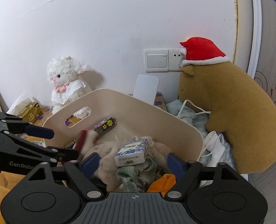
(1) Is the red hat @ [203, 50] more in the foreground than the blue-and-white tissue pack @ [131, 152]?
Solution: No
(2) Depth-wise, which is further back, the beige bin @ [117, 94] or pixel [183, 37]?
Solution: The more distant is pixel [183, 37].
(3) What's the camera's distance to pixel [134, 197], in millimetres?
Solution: Close to 53 mm.
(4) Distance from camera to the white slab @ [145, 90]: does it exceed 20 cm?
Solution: Yes
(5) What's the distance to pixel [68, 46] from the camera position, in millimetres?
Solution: It's 410 mm away.
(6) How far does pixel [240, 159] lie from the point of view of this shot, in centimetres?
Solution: The depth is 28.4 cm.
